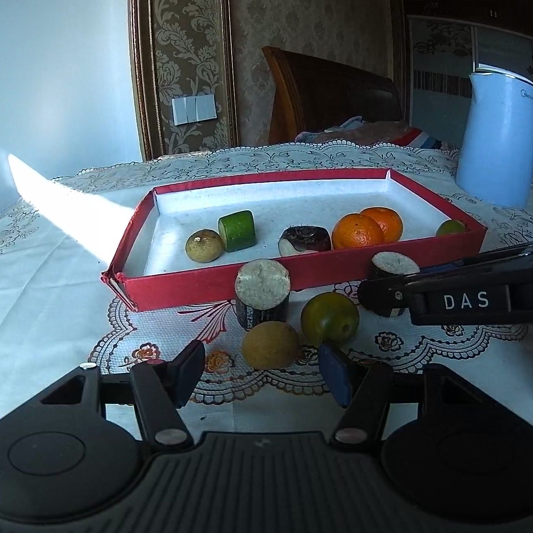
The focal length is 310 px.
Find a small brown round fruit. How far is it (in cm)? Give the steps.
Pixel: (204, 247)
Endpoints: (187, 255), (220, 238)
Size in pixels = √((220 − 187)² + (255 − 238)²) = 37 px
Physical size ≈ 3.0 cm
Depth = focal length × physical size / size in pixels = 310 × 3.0 / 37 = 25.1 cm
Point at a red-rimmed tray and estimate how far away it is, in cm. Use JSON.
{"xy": [282, 199], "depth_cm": 36.6}
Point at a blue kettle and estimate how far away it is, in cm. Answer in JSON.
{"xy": [494, 117], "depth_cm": 33.3}
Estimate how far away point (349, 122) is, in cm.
147.8
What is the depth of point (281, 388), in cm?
15.5
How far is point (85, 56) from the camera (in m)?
0.58
